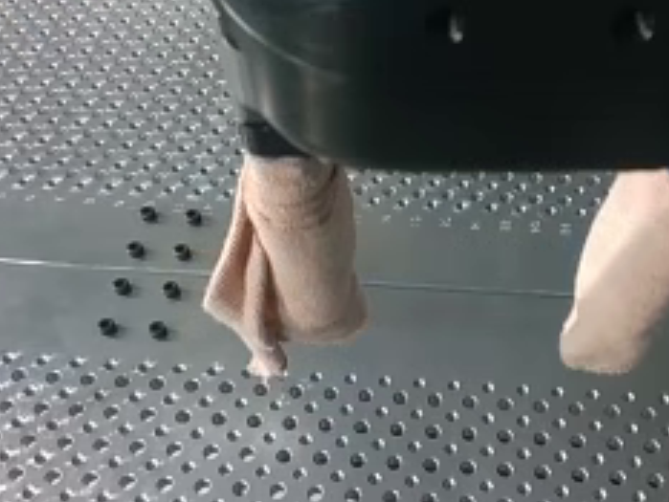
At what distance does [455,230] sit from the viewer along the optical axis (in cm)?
55.8

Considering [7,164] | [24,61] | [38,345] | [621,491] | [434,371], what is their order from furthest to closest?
[24,61]
[7,164]
[38,345]
[434,371]
[621,491]

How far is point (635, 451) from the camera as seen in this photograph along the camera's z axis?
0.457 m

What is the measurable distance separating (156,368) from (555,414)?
0.753 ft

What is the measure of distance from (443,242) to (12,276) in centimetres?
26.9

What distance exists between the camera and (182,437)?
0.488 meters

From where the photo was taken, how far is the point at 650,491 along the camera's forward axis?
442mm

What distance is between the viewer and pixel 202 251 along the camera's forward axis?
569mm

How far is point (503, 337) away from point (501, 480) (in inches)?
3.48

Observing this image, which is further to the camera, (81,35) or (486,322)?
(81,35)

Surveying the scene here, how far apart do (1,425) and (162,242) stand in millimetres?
145

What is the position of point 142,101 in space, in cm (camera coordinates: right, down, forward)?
(-14.1, -11.1, 66.6)

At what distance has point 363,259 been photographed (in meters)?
0.549

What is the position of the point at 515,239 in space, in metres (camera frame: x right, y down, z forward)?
(0.115, -0.007, 0.548)

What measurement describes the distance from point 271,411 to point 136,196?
19.2cm

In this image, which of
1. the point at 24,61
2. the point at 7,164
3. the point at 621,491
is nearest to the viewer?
the point at 621,491

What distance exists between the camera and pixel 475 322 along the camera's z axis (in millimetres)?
513

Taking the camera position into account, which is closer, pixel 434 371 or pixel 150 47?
pixel 434 371

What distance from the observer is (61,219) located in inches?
23.37

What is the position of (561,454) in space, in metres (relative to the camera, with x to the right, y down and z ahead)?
(0.122, 0.110, 0.462)

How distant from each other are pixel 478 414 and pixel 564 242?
134mm

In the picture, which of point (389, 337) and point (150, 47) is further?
point (150, 47)

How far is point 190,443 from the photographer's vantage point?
485 millimetres
